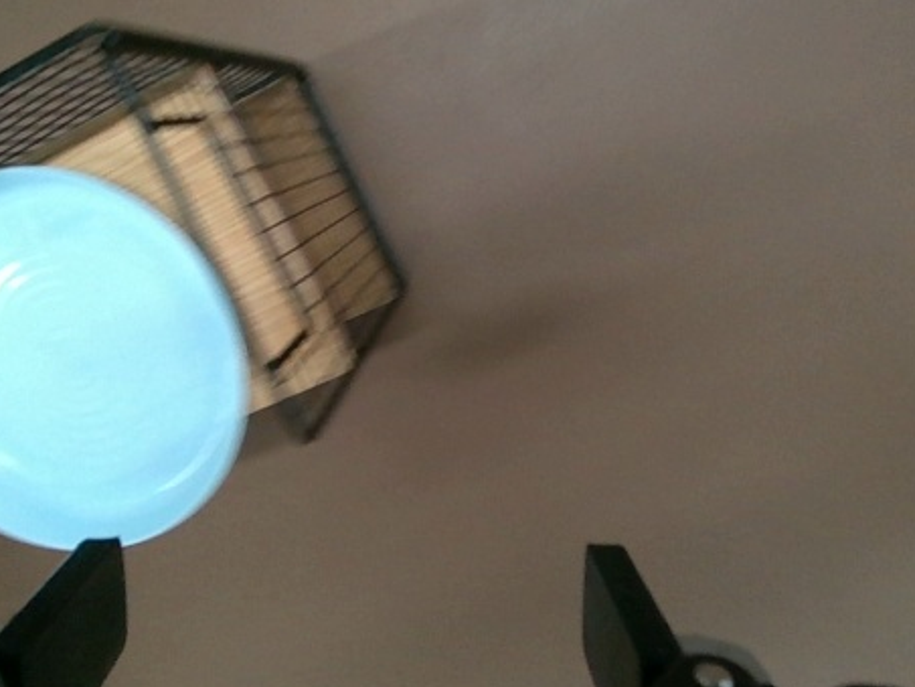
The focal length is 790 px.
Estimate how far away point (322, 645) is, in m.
0.585
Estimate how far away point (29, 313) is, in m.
0.310
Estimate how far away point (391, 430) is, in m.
0.538
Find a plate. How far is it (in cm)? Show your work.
Position in the image: (59, 355)
Edges: (59, 169), (59, 548)
Size in the image = 548 - 169 = 379 px
Physical size ≈ 15.4 cm
Depth = focal length × physical size / size in the image = 790 × 15.4 / 379 = 32.1 cm
